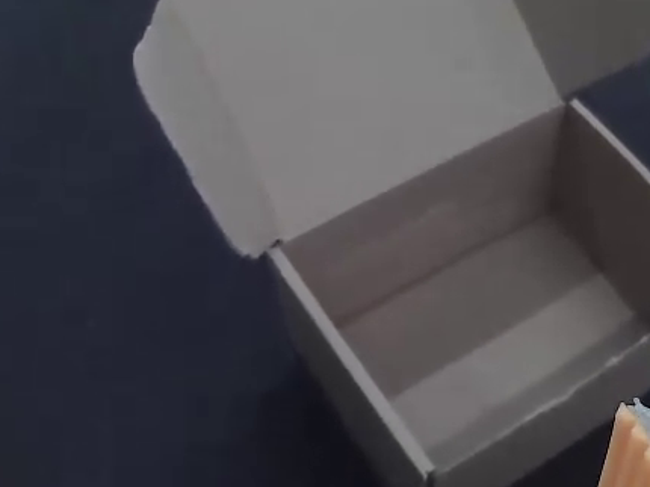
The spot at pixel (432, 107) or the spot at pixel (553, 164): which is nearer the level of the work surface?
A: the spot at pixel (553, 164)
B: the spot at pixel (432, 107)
A
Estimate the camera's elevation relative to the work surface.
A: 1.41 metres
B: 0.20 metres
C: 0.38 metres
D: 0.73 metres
C
